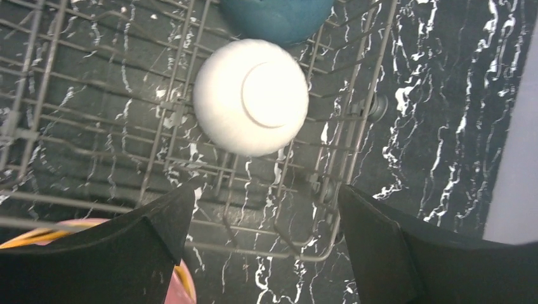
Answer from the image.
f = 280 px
Prompt: To land on the dark-blue bowl located at column 281, row 21, should the white bowl located at column 251, row 88 move up or down on screen?
Response: up

Prompt: width of the white bowl located at column 251, row 88 more than 20 cm?
Response: no

